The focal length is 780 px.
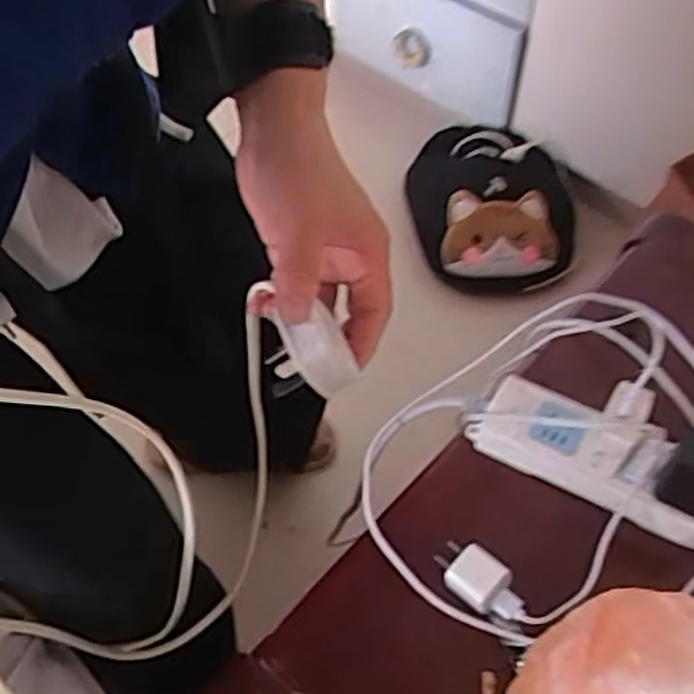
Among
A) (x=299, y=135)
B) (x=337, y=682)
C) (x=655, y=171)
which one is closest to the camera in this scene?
(x=299, y=135)

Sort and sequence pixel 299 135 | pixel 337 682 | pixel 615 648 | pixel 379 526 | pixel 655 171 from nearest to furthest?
pixel 615 648 → pixel 299 135 → pixel 337 682 → pixel 379 526 → pixel 655 171

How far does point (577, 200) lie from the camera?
1409 mm

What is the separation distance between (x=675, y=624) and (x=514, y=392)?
0.848ft

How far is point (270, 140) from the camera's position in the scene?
1.372 feet

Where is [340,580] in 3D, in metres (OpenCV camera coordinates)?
(-0.004, 0.156, 0.522)

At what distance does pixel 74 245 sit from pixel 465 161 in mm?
981

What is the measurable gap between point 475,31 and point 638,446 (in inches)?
41.95

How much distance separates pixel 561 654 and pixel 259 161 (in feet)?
0.970

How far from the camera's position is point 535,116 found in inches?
55.33

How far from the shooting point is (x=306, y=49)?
0.425 metres

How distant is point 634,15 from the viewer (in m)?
1.164

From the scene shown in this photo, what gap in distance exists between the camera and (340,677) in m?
0.481

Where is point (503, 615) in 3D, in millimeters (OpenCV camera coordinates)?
(99, 169, 492)

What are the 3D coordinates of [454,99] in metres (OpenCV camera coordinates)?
(0.206, -0.475, 1.502)

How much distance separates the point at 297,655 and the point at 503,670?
0.420 feet

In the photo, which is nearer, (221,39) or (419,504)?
(221,39)

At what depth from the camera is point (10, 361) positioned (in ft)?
1.549

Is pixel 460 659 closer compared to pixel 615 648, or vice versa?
pixel 615 648

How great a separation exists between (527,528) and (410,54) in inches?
46.16

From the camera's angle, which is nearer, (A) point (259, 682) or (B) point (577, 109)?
(A) point (259, 682)

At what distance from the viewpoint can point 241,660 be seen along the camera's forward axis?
0.501 metres

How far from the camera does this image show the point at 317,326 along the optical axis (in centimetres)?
40.0
